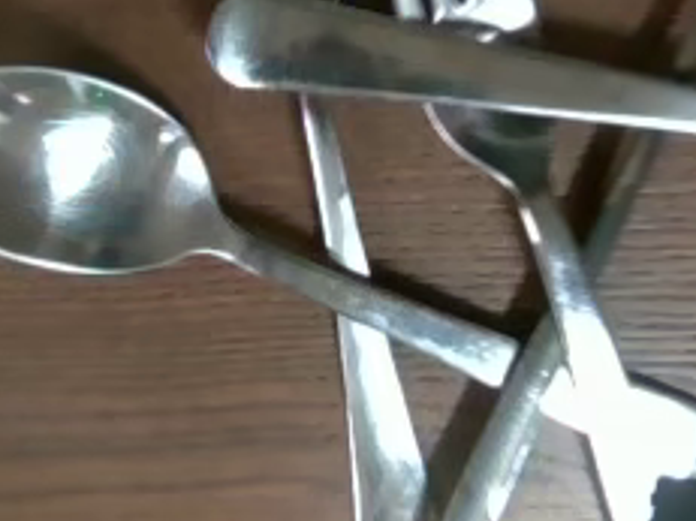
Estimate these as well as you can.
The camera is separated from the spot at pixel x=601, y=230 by 21cm.
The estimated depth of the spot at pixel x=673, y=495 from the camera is 10cm.
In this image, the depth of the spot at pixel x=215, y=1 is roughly 19cm.
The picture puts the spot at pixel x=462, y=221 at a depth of 21cm.
